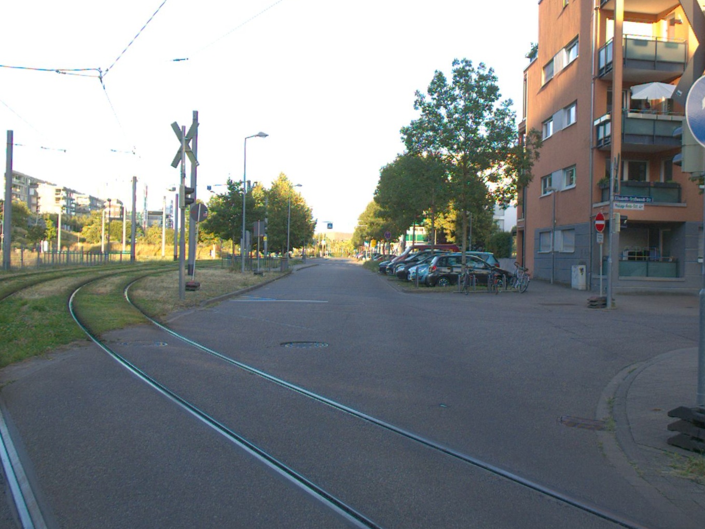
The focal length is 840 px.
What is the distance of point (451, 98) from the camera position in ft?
111

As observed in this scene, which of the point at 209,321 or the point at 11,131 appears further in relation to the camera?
the point at 11,131

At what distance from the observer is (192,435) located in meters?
6.91

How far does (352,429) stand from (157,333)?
8060 mm

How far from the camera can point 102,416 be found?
7534 mm

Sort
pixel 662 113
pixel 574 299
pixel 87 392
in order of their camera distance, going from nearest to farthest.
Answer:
pixel 87 392, pixel 574 299, pixel 662 113

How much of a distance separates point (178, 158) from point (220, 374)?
14.0 m

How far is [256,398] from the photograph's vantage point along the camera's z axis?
8.60 meters

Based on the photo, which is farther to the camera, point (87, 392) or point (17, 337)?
point (17, 337)

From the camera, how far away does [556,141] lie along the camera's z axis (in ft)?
136

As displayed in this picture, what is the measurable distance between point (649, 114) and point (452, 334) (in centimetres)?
2297

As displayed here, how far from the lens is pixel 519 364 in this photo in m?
12.0

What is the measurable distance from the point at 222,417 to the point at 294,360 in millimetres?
3928

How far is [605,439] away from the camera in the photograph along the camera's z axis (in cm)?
725

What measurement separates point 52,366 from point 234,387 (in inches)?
104

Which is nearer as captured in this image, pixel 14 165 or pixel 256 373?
pixel 256 373

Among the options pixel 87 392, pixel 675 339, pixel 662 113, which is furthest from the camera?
pixel 662 113

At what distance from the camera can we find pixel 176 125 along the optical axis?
2313cm

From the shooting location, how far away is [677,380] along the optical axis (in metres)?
10.7

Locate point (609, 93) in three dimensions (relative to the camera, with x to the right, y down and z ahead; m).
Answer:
(11.42, -7.25, 36.88)

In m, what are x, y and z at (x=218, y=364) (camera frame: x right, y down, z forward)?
(-1.74, 1.24, 10.94)

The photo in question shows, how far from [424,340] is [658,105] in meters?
24.5

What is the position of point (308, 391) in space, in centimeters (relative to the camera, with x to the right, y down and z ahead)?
(-49, 134, 935)
